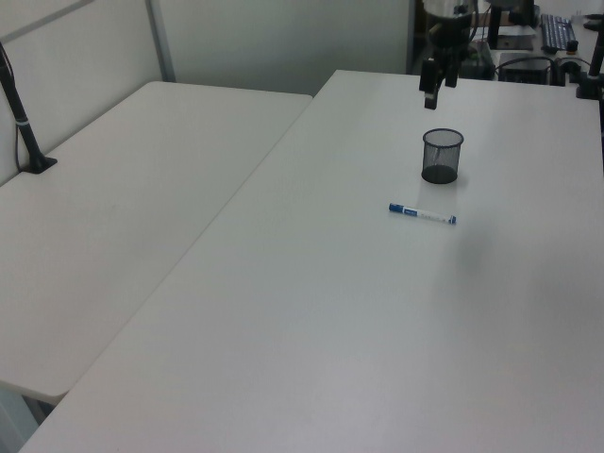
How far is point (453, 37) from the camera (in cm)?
96.2
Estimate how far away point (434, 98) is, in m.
1.030
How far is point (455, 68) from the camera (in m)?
1.076
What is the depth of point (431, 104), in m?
1.032
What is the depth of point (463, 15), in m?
0.968
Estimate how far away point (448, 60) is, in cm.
100.1
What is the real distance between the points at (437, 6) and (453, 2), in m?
0.026
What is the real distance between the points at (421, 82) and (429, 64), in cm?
3.6
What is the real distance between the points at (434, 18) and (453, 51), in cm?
8.3
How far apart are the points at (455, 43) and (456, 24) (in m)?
0.034
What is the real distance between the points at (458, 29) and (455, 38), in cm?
1.4
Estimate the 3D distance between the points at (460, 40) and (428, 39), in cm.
5.2
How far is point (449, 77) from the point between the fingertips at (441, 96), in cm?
4.7
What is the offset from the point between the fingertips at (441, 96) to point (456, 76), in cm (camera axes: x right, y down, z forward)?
3.0, -3.9, 0.6
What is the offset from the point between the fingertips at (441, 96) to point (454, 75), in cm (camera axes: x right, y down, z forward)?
2.6, -4.2, 0.6
